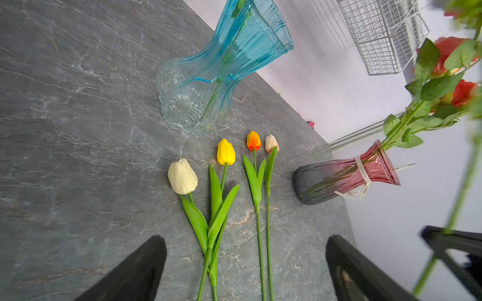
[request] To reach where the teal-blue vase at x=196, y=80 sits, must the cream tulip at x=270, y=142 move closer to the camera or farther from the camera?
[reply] closer
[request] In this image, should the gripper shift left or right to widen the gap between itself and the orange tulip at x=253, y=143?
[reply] left
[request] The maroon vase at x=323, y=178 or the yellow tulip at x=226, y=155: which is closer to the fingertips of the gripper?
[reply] yellow tulip
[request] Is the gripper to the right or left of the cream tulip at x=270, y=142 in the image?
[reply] left
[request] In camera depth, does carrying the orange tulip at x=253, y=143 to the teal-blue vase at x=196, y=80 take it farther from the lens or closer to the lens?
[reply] closer
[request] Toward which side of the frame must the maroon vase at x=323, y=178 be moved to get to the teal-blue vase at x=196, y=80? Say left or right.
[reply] left
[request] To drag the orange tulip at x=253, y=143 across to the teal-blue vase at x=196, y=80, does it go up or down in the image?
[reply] up
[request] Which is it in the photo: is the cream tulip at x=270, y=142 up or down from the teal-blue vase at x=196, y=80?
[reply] down
